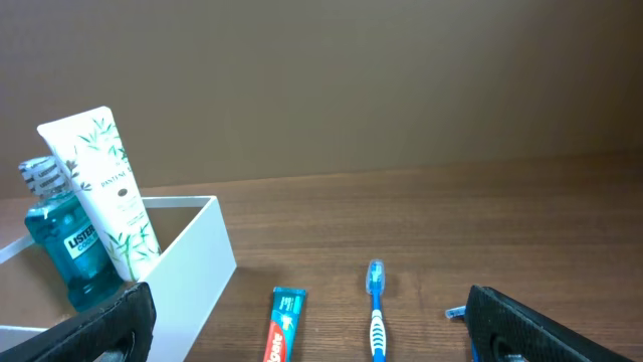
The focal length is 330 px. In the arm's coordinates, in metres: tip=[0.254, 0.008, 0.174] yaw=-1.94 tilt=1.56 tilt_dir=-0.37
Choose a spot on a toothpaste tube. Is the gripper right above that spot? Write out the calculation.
Toothpaste tube: at (288, 297)
Where the gripper would land: below the image
Error right in the image ~ -0.050 m
Error up in the image ~ 0.181 m
Image right, in the arm's axes = (cos(yaw), sin(yaw)) = (cos(-1.94), sin(-1.94)) = (-0.361, -0.933)
Image up, in the arm's axes = (-sin(yaw), cos(yaw)) = (0.933, -0.361)
Move = error right * image right + error up * image up = -0.050 * (-0.361, -0.933) + 0.181 * (0.933, -0.361) = (0.187, -0.019) m
Goal = tip + move = (0.254, 0.008) + (0.187, -0.019) = (0.441, -0.011) m
Length of the move = sqrt(0.187**2 + (-0.019)**2) = 0.188 m
Lined up (within 0.02 m)? 0.188 >= 0.02, so no
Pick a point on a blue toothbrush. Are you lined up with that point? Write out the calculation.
Blue toothbrush: at (376, 280)
Where the gripper would land: below the image
Error right in the image ~ 0.041 m
Error up in the image ~ 0.186 m
Image right, in the arm's axes = (cos(yaw), sin(yaw)) = (cos(-1.94), sin(-1.94)) = (-0.361, -0.933)
Image up, in the arm's axes = (-sin(yaw), cos(yaw)) = (0.933, -0.361)
Move = error right * image right + error up * image up = 0.041 * (-0.361, -0.933) + 0.186 * (0.933, -0.361) = (0.159, -0.105) m
Goal = tip + move = (0.254, 0.008) + (0.159, -0.105) = (0.413, -0.097) m
Length of the move = sqrt(0.159**2 + (-0.105)**2) = 0.191 m
Lined up (within 0.02 m)? 0.191 >= 0.02, so no
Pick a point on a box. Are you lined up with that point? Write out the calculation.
Box: at (191, 275)
Where the gripper would land: below the image
Error right in the image ~ -0.135 m
Error up in the image ~ 0.170 m
Image right, in the arm's axes = (cos(yaw), sin(yaw)) = (cos(-1.94), sin(-1.94)) = (-0.361, -0.933)
Image up, in the arm's axes = (-sin(yaw), cos(yaw)) = (0.933, -0.361)
Move = error right * image right + error up * image up = -0.135 * (-0.361, -0.933) + 0.170 * (0.933, -0.361) = (0.207, 0.065) m
Goal = tip + move = (0.254, 0.008) + (0.207, 0.065) = (0.461, 0.073) m
Length of the move = sqrt(0.207**2 + 0.065**2) = 0.217 m
Lined up (within 0.02 m)? 0.217 >= 0.02, so no
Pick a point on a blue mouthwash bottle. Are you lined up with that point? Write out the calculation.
Blue mouthwash bottle: at (56, 220)
Where the gripper would land: below the image
Error right in the image ~ -0.264 m
Error up in the image ~ 0.196 m
Image right, in the arm's axes = (cos(yaw), sin(yaw)) = (cos(-1.94), sin(-1.94)) = (-0.361, -0.933)
Image up, in the arm's axes = (-sin(yaw), cos(yaw)) = (0.933, -0.361)
Move = error right * image right + error up * image up = -0.264 * (-0.361, -0.933) + 0.196 * (0.933, -0.361) = (0.278, 0.176) m
Goal = tip + move = (0.254, 0.008) + (0.278, 0.176) = (0.532, 0.184) m
Length of the move = sqrt(0.278**2 + 0.176**2) = 0.329 m
Lined up (within 0.02 m)? 0.329 >= 0.02, so no
